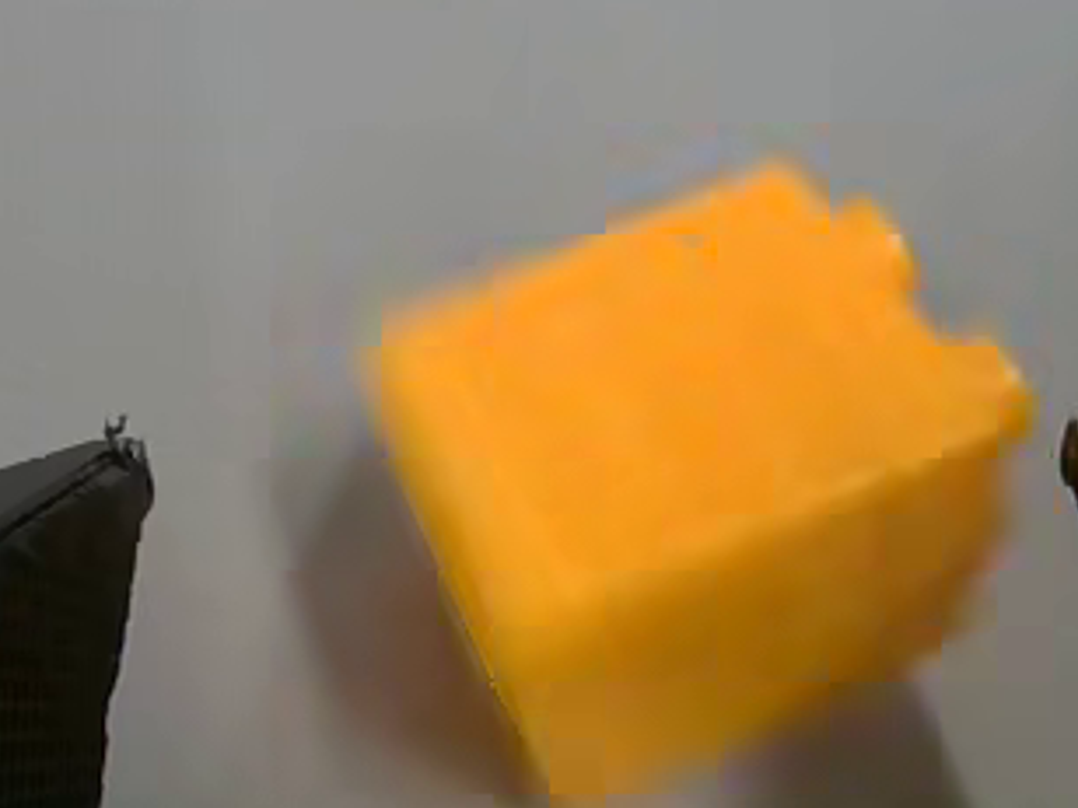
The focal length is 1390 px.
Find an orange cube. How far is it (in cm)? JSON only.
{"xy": [694, 473], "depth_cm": 9.9}
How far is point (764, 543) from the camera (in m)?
0.096
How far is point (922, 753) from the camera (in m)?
0.119
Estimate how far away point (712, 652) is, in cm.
10.4
